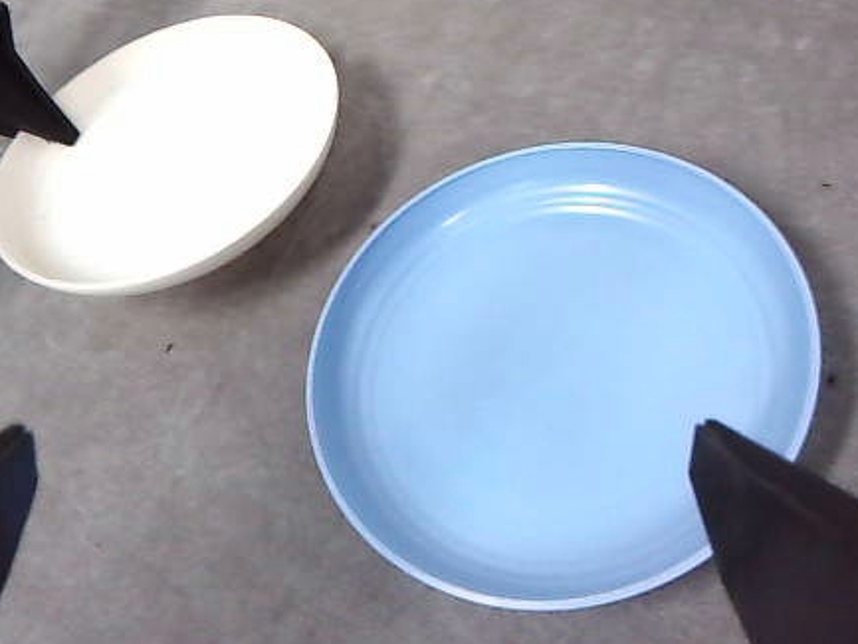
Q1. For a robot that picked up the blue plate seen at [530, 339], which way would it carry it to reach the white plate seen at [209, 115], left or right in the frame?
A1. left

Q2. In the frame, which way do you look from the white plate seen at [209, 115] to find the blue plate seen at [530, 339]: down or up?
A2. down

